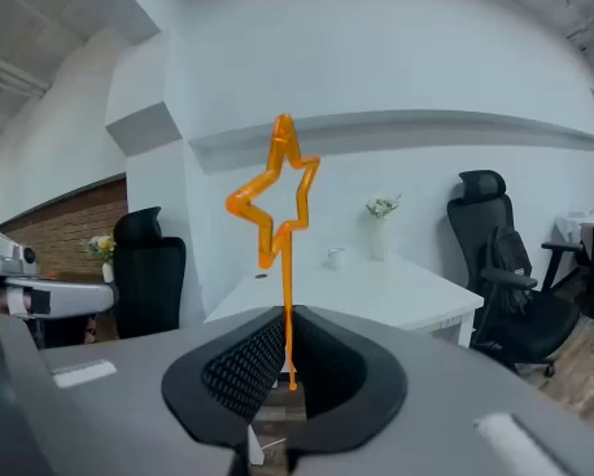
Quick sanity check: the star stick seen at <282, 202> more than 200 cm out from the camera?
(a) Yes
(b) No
b

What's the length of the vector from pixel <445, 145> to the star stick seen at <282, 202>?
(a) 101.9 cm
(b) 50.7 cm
a

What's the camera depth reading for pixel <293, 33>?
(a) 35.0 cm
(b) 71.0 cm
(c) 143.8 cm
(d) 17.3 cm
b

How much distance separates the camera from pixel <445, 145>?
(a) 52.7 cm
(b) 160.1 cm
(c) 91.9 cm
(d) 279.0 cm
c

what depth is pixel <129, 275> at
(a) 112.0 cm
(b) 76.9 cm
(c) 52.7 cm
b

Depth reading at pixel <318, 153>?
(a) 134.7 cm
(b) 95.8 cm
b

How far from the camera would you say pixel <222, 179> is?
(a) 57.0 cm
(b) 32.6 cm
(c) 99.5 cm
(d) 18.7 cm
c

